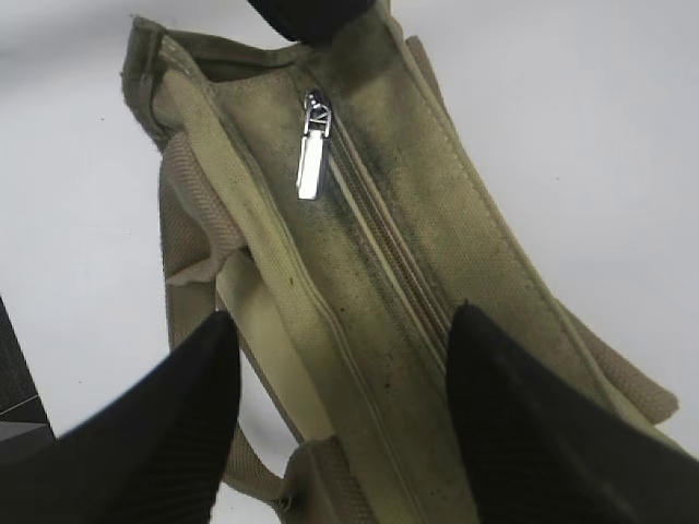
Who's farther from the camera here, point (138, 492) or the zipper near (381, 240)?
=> The zipper near (381, 240).
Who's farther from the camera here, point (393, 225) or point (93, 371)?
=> Point (93, 371).
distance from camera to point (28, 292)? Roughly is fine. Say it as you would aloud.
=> Thirty-five centimetres.
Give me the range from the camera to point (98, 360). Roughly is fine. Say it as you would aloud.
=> Thirty-four centimetres.
